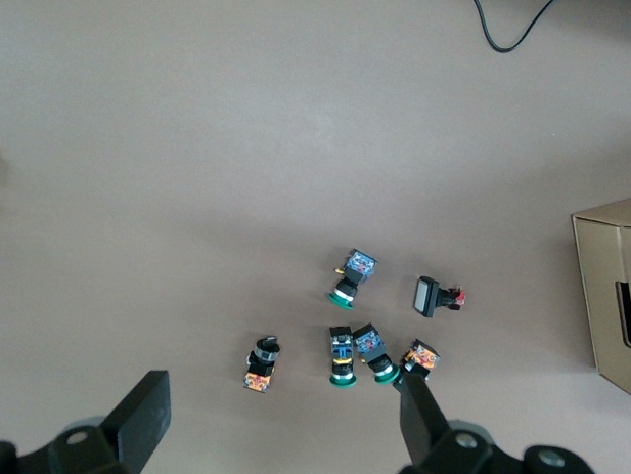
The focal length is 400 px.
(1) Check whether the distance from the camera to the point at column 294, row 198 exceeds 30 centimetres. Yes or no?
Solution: Yes
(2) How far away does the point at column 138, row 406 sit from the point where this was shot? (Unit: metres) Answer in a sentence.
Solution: The camera sees the point at column 138, row 406 at a depth of 0.122 metres.
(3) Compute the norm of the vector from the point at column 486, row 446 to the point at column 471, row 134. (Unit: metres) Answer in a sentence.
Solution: The point at column 471, row 134 lies at a distance from the point at column 486, row 446 of about 0.496 metres.
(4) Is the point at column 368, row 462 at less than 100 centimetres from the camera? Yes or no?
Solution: Yes
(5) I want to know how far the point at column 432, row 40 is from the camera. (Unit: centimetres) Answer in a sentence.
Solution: From the viewpoint of this photo, the point at column 432, row 40 is 51.0 centimetres away.
